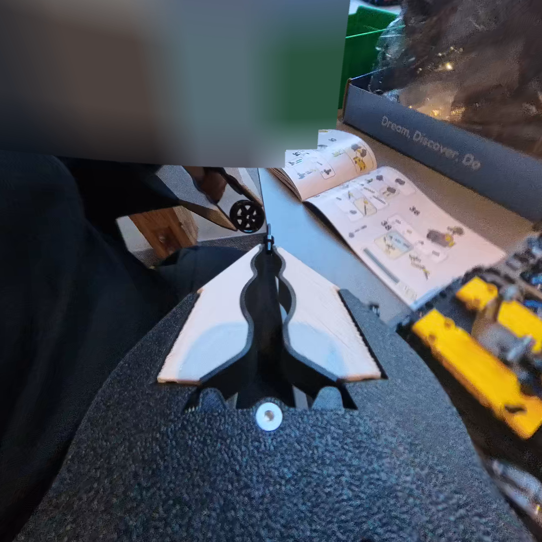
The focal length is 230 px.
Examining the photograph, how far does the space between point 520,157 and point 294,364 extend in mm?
332

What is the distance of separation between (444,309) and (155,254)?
1.23 metres

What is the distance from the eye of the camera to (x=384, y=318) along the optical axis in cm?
20.2

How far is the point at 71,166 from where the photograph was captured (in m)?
0.31

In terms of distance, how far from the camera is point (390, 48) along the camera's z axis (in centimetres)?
32.5

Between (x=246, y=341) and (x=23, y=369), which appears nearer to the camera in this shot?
(x=246, y=341)

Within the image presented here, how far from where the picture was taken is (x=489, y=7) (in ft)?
0.85

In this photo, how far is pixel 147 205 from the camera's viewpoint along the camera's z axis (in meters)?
0.39

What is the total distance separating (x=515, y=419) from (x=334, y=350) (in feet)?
0.45

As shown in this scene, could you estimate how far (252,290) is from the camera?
0.332ft

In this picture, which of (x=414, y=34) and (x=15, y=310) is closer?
(x=15, y=310)

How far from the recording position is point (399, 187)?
282mm

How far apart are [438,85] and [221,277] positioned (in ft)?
1.35

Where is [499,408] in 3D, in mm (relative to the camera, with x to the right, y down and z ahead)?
(129, 78, 128)

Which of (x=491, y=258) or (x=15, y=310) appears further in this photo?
(x=491, y=258)

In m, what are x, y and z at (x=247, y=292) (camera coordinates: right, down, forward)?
(-0.010, 0.009, 0.096)

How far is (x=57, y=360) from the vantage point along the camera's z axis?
6.41 inches

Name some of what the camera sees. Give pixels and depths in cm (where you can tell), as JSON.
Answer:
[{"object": "thin black axle pin", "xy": [268, 238]}, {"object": "dark box", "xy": [439, 146], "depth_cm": 29.3}, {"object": "open instruction booklet", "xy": [381, 223], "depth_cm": 25.9}]
